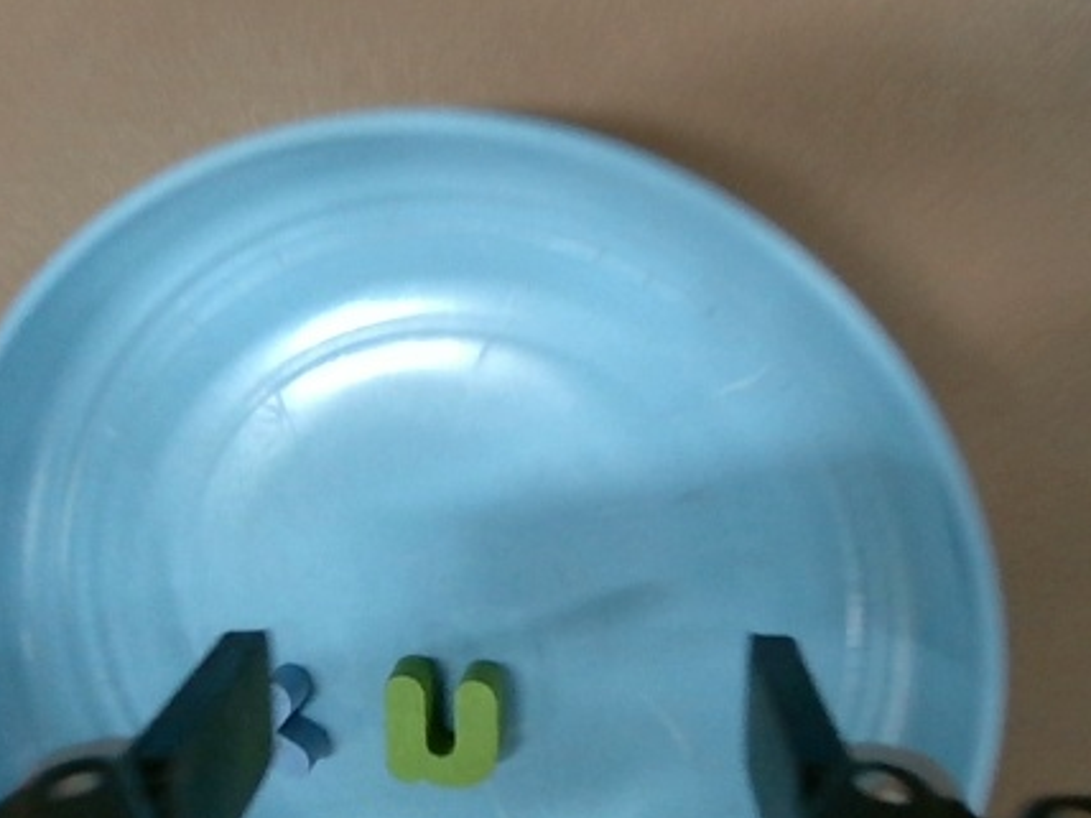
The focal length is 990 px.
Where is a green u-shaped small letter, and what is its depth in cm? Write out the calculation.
Location: (455, 755)
Edge pixels: (386, 718), (501, 725)
Apparent size = sqrt((501 - 386)**2 + (725 - 718)**2) = 115 px
True size ~ 2.3 cm
Distance = focal length * true size / apparent size = 990 * 2.3 / 115 = 19.8 cm
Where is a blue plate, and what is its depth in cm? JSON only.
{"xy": [449, 386], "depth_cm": 19.2}
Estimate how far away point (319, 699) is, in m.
0.207
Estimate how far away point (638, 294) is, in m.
0.180
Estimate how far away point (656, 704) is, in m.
0.196
